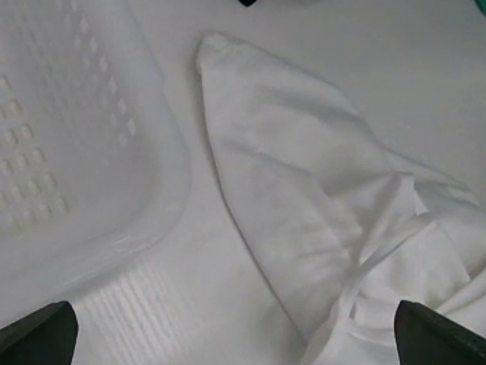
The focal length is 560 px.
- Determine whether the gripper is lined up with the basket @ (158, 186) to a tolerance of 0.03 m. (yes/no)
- No
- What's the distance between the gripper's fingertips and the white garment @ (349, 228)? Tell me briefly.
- My estimate: 0.203 m.
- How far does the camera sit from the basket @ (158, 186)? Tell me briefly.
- Depth: 0.233 m.
